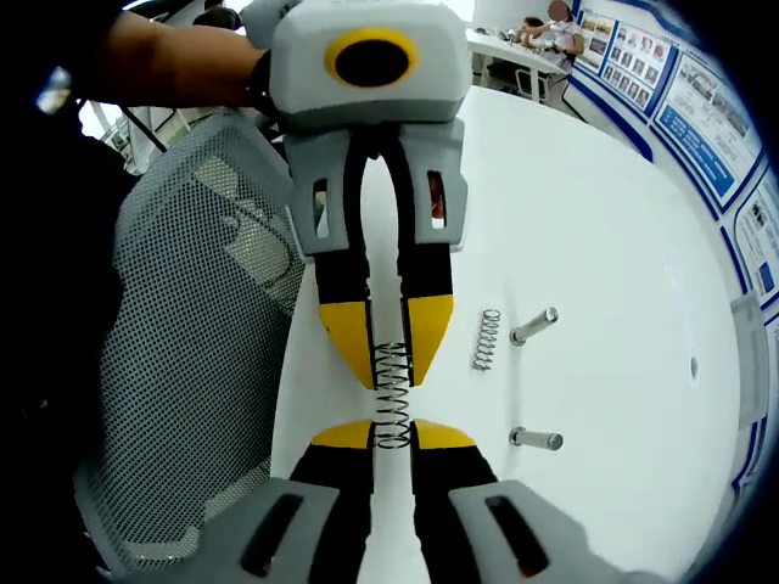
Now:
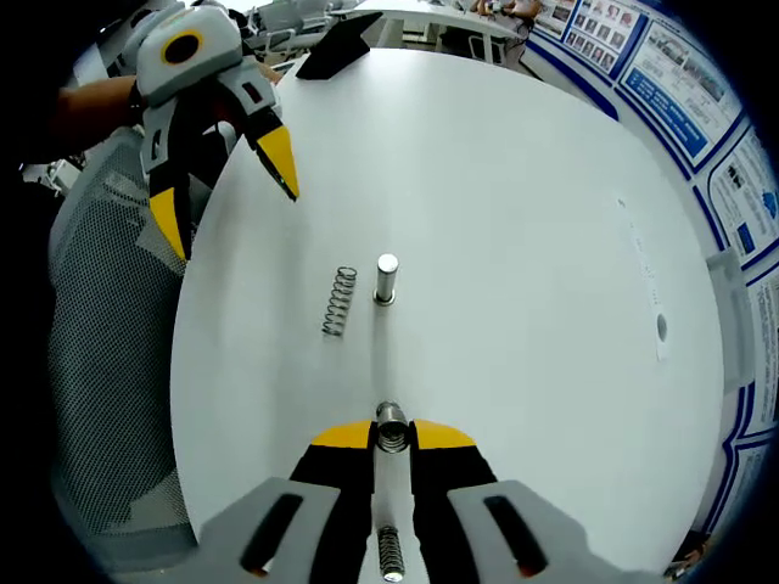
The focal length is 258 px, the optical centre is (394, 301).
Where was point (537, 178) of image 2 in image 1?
[610, 237]
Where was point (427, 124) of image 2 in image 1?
[527, 177]
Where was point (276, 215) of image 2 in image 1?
hidden
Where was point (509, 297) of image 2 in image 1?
[598, 342]
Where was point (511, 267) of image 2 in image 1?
[599, 317]
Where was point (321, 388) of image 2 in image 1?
[466, 416]
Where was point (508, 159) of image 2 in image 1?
[589, 219]
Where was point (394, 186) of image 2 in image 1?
[514, 238]
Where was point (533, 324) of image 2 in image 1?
[612, 363]
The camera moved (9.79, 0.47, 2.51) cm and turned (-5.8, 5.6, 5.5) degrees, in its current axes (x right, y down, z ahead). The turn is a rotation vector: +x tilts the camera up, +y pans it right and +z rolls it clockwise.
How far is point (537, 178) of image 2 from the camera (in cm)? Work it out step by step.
Match in image 1: (610, 237)
Lens distortion: too large to triangulate
Depth ≈ 25.8 cm
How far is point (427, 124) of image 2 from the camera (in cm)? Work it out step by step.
Match in image 1: (527, 177)
Lens distortion: too large to triangulate
Depth ≈ 27.2 cm
